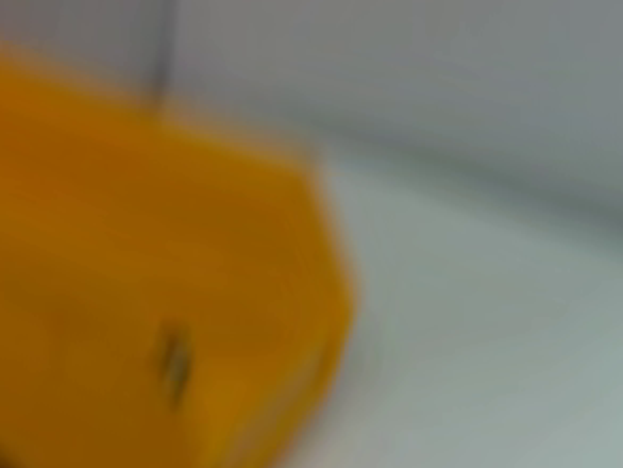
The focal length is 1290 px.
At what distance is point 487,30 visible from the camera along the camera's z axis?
0.810m

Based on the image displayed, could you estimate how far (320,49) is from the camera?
85.9 cm

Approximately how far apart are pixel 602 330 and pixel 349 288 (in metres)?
0.153

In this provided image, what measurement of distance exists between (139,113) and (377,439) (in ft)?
0.548

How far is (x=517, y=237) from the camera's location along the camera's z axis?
0.661m

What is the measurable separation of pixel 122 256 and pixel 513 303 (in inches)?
7.29

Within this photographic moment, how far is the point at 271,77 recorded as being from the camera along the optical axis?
2.886 ft

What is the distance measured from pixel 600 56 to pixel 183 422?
18.21 inches

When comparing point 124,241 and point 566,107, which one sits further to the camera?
point 566,107

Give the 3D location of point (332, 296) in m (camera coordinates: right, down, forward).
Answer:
(0.008, 0.024, 0.491)

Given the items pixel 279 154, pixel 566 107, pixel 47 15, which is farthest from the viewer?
pixel 566 107

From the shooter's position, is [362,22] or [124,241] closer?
[124,241]

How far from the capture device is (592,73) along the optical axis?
2.617 feet

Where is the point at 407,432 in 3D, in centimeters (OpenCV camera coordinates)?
(3.8, 7.9, 51.2)

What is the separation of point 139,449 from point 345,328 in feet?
0.370

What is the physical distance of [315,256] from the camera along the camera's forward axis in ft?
1.735

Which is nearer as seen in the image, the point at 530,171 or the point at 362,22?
the point at 530,171

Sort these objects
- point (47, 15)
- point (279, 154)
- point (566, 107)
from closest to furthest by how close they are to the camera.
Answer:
point (279, 154) < point (47, 15) < point (566, 107)

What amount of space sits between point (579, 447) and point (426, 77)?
0.371 metres

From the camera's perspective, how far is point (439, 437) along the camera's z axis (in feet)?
1.679

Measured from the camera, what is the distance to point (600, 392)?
55.4 centimetres

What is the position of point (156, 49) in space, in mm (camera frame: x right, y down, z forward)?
(-98, -116, 837)

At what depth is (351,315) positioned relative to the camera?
511mm
